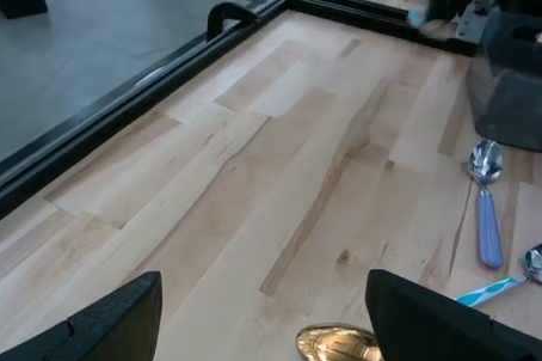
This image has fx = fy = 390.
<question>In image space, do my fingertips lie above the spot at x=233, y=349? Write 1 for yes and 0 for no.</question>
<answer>1</answer>
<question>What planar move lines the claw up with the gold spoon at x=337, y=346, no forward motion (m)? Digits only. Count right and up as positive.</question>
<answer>(0.065, -0.121)</answer>
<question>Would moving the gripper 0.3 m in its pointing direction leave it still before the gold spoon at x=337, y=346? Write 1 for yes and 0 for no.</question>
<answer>0</answer>
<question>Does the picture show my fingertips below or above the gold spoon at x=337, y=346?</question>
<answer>above</answer>
